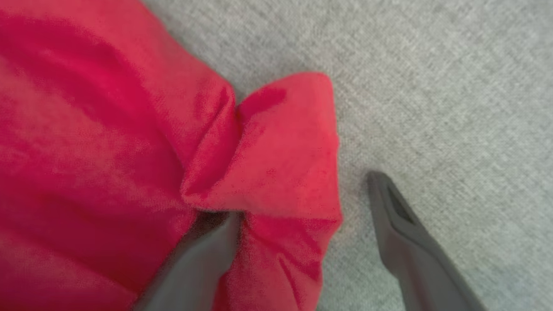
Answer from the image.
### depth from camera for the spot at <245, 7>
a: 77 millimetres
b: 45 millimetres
a

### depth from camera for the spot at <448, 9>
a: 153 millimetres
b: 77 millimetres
b

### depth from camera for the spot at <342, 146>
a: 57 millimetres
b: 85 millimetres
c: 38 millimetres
b

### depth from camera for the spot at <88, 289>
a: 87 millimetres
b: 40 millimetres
a

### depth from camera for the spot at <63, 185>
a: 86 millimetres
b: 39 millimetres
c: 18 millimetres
a

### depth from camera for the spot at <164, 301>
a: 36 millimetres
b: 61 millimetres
b

